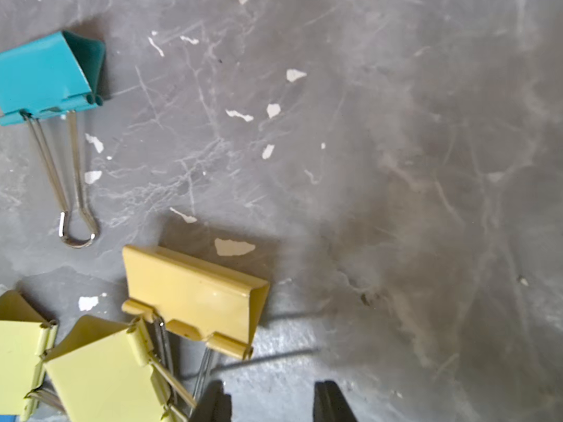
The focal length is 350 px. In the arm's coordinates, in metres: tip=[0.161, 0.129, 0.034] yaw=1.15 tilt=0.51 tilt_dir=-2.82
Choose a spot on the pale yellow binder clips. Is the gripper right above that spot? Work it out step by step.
Pale yellow binder clips: pixel (112, 394)
Going straight down, the gripper lands at: (300, 340)
Offset right in the image ≈ -0.063 m
Offset up in the image ≈ -0.019 m
Image right, in the arm's axes = (cos(yaw), sin(yaw)) = (cos(1.15), sin(1.15)) = (0.408, 0.913)
Image up, in the arm's axes = (-sin(yaw), cos(yaw)) = (-0.913, 0.408)
Move = offset right × image right + offset up × image up = -0.063 × (0.408, 0.913) + (-0.019) × (-0.913, 0.408) = (-0.008, -0.065) m
Target = tip + move = (0.161, 0.129) + (-0.008, -0.065) = (0.153, 0.064) m
Distance to move = √((-0.008)² + (-0.065)²) = 0.065 m
Lined up (within 0.02 m)? 0.065 ≥ 0.02, so no
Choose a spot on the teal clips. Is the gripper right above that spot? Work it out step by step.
Teal clips: pixel (42, 72)
Going straight down, the gripper lands at: (300, 340)
Offset right in the image ≈ -0.102 m
Offset up in the image ≈ 0.090 m
Image right, in the arm's axes = (cos(yaw), sin(yaw)) = (cos(1.15), sin(1.15)) = (0.408, 0.913)
Image up, in the arm's axes = (-sin(yaw), cos(yaw)) = (-0.913, 0.408)
Move = offset right × image right + offset up × image up = -0.102 × (0.408, 0.913) + 0.090 × (-0.913, 0.408) = (-0.124, -0.056) m
Target = tip + move = (0.161, 0.129) + (-0.124, -0.056) = (0.037, 0.073) m
Distance to move = √((-0.124)² + (-0.056)²) = 0.136 m
Lined up (within 0.02 m)? 0.136 ≥ 0.02, so no
